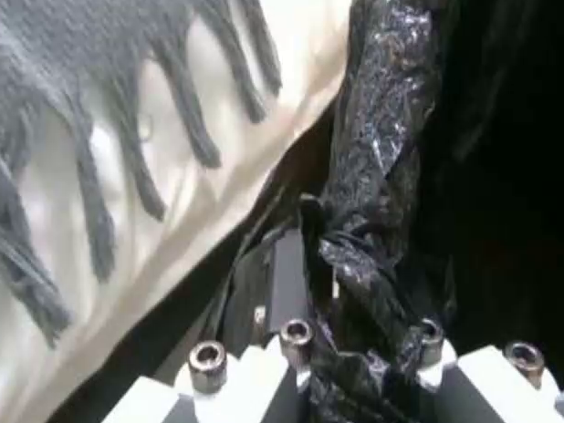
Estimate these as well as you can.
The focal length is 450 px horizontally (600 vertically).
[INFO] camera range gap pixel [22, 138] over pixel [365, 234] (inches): 6
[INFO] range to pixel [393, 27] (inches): 5
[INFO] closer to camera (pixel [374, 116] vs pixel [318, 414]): pixel [318, 414]
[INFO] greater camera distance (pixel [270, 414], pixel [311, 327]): pixel [311, 327]
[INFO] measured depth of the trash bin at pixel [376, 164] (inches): 5
